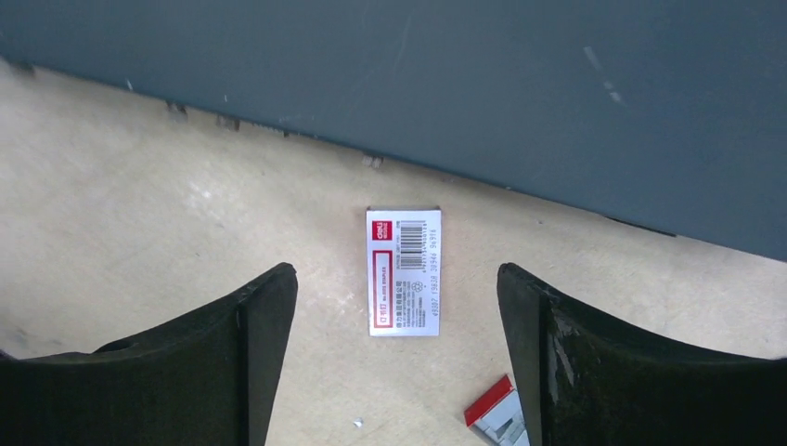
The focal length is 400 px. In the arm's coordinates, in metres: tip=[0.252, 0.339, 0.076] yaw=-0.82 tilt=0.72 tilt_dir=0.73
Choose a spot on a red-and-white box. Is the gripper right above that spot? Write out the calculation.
Red-and-white box: at (403, 229)
Spot straight below the gripper: (396, 239)
Offset right in the picture ≈ 0.003 m
Offset up in the picture ≈ 0.005 m
Picture right, in the arm's axes = (cos(yaw), sin(yaw)) = (cos(-0.82), sin(-0.82)) = (0.682, -0.731)
Picture up, in the arm's axes = (-sin(yaw), cos(yaw)) = (0.731, 0.682)
Move = offset right × picture right + offset up × picture up = 0.003 × (0.682, -0.731) + 0.005 × (0.731, 0.682) = (0.006, 0.001) m
Goal = tip + move = (0.252, 0.339) + (0.006, 0.001) = (0.258, 0.340) m
Length of the move = √(0.006² + 0.001²) = 0.006 m
Lined up (within 0.02 m)? 0.006 < 0.02, so yes
